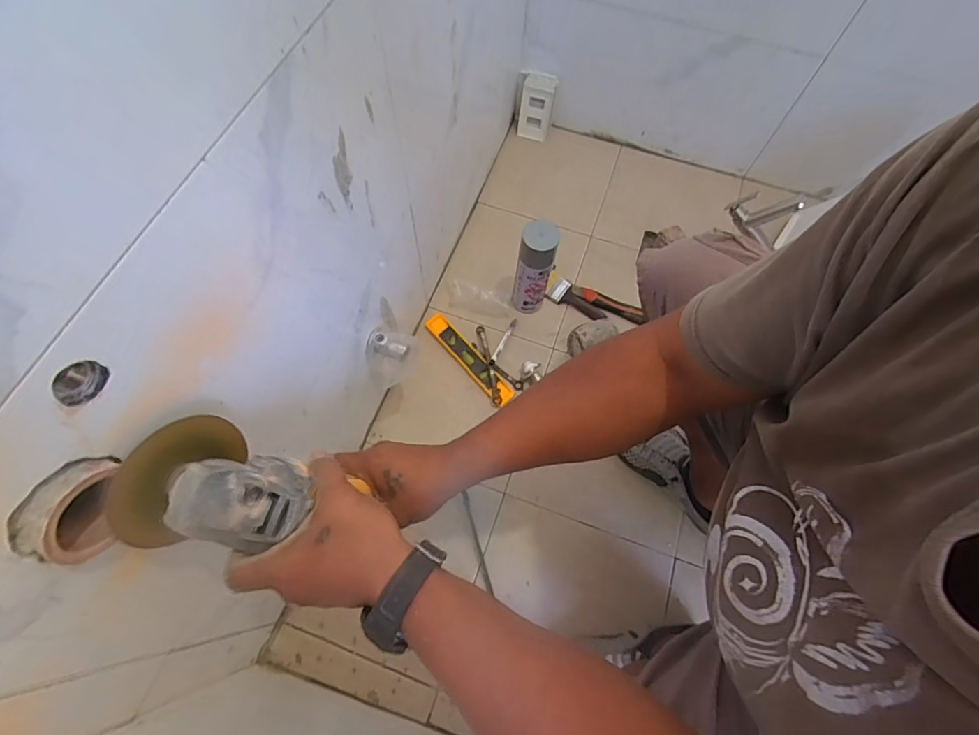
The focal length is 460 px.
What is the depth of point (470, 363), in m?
0.873
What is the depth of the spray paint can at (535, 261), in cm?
86.4
